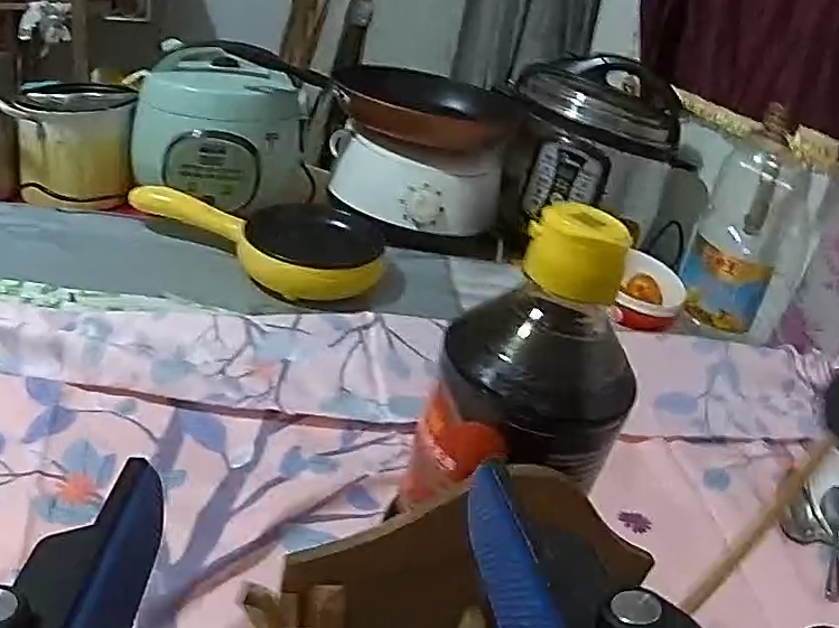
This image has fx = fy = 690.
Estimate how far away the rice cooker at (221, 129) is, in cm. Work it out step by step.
Real size ≈ 20.8 cm
Edge pixels: (132, 129), (301, 129)
Size in the image = 301 - 132 = 169 px
Distance = focal length · real size / size in the image = 690 · 20.8 / 169 = 84.9 cm
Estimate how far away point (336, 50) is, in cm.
217.2
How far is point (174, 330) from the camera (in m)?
0.56
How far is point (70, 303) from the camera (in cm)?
59.3
